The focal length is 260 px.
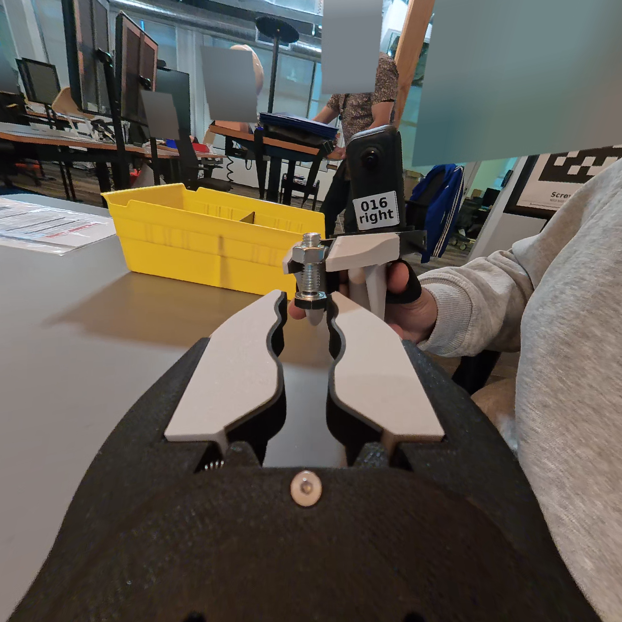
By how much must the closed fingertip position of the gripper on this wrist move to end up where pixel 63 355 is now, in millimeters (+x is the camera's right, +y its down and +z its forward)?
(-214, 48, 82)

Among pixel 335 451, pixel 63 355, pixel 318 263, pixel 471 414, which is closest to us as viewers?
pixel 471 414

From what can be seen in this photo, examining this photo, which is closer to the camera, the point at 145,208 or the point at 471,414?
the point at 471,414

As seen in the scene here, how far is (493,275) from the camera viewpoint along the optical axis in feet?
1.041

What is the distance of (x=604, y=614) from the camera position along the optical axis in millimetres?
117

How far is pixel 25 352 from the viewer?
0.222 meters

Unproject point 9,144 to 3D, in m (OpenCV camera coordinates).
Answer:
(-1.903, -1.052, 1.648)

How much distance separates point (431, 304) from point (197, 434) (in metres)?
0.246

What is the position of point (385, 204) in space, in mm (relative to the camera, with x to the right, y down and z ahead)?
(67, -96, 234)

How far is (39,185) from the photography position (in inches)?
128.74

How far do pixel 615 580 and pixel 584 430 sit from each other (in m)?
0.069

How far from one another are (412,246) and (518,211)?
824 mm

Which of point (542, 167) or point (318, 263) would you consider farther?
point (542, 167)

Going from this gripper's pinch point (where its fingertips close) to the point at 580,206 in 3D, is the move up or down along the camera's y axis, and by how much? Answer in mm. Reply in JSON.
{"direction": "up", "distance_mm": 95}

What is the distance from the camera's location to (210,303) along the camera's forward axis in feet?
1.128

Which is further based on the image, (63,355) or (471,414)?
(63,355)

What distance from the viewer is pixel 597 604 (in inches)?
4.74

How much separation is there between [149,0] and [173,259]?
729.1 centimetres

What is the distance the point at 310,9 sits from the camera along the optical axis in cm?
368.3

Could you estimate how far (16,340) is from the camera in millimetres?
232

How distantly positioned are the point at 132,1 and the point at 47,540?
771.4 cm

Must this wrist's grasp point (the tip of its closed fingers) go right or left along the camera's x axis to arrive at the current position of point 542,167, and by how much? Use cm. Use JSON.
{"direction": "right", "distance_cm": 61.7}

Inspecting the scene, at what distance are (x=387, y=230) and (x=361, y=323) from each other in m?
0.128

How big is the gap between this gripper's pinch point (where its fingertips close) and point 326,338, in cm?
18.8

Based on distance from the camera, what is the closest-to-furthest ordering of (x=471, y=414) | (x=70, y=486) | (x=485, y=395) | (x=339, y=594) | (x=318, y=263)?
(x=339, y=594), (x=471, y=414), (x=318, y=263), (x=70, y=486), (x=485, y=395)

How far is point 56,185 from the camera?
11.353 feet

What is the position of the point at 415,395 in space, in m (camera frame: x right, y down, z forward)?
(0.029, 0.024, 0.073)
